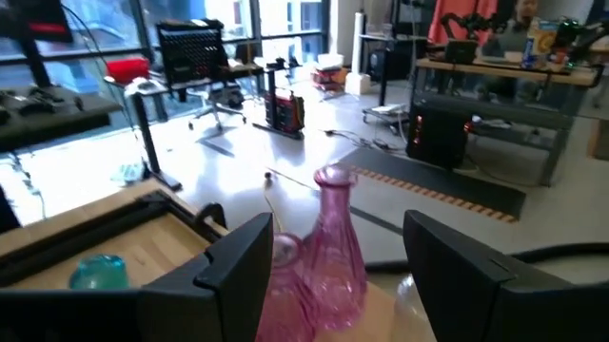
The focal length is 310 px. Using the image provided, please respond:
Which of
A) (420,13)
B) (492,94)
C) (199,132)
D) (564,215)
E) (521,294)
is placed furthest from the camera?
(199,132)

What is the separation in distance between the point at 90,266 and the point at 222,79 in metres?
2.207

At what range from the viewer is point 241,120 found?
12.684 ft

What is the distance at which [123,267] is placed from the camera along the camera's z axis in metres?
0.449

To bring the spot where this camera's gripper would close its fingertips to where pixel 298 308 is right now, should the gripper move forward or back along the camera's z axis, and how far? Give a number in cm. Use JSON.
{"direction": "forward", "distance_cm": 11.6}

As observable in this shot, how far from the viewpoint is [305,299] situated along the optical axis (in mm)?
234

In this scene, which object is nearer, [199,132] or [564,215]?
[564,215]

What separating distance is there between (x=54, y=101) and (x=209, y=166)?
73.62 inches

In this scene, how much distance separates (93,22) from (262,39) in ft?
6.788

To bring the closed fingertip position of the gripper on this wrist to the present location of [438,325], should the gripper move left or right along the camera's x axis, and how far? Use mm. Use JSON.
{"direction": "right", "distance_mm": 24}

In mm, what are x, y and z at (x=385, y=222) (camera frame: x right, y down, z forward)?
(492, 339, 2025)

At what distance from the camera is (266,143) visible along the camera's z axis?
10.552ft

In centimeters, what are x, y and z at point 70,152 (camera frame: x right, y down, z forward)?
(-233.8, -18.3, 297.0)

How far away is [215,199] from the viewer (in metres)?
2.296

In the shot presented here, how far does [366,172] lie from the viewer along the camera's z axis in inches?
104.01

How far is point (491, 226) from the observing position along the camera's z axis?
1983mm

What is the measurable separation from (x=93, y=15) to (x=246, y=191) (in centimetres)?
238.7

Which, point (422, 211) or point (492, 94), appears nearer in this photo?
point (422, 211)

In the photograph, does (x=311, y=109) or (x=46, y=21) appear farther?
(x=311, y=109)

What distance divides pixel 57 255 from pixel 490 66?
9.155ft

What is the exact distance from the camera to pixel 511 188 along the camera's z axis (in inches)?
94.08

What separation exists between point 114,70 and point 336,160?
1.929 metres

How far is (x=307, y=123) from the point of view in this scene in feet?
12.357

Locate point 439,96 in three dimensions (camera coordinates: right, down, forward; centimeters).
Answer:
(114.4, -66.8, 274.1)

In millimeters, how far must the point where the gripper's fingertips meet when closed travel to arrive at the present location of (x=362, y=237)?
1864

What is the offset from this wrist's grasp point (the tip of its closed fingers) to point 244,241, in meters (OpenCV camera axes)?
(-0.028, 0.000, -0.030)

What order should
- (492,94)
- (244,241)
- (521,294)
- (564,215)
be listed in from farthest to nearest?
(492,94), (564,215), (244,241), (521,294)
